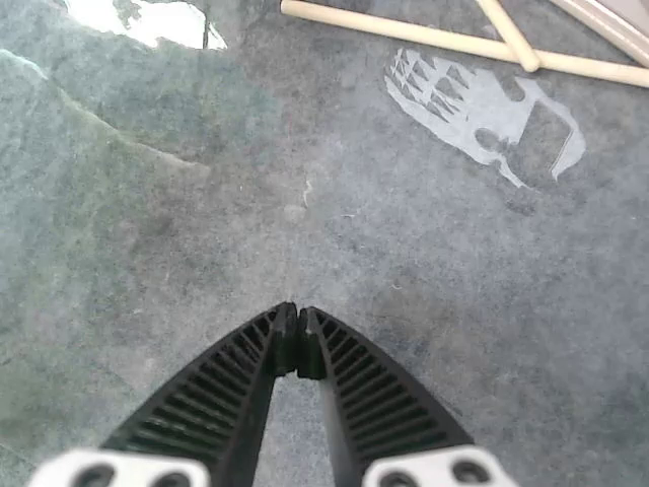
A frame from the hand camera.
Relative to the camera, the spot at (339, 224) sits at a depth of 17 centimetres.
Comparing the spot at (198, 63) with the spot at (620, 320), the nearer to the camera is the spot at (620, 320).
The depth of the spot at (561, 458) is 14 centimetres.
